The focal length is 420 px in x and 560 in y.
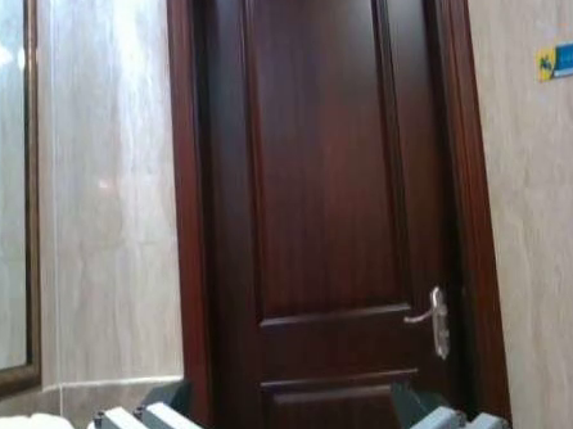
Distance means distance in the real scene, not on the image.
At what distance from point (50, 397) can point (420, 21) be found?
1.305m

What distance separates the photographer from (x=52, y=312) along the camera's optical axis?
1.159 m

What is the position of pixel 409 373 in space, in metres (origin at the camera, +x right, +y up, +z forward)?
(0.335, -0.328, 1.145)

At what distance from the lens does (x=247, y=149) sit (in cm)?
127.8

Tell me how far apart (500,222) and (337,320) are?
462 mm

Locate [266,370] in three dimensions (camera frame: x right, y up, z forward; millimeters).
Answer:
(-60, -338, 1189)

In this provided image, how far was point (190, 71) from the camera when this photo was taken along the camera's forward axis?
3.960 ft

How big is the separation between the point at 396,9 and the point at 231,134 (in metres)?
0.556

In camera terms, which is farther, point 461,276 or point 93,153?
point 93,153

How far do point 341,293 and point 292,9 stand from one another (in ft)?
2.175

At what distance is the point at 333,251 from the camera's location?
1.214m

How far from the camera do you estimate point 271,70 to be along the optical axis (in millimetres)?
1302

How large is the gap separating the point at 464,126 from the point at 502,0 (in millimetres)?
288

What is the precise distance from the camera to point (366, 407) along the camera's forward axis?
3.777 feet

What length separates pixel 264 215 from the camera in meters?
1.247

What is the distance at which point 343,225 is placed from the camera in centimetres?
122.0

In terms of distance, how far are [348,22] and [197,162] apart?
1.812 feet

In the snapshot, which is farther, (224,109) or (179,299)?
(224,109)

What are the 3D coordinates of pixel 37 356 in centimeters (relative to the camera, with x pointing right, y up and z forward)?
(-64.6, -27.6, 104.5)

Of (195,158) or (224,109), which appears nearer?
(195,158)

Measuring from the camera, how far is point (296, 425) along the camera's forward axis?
1.161 metres
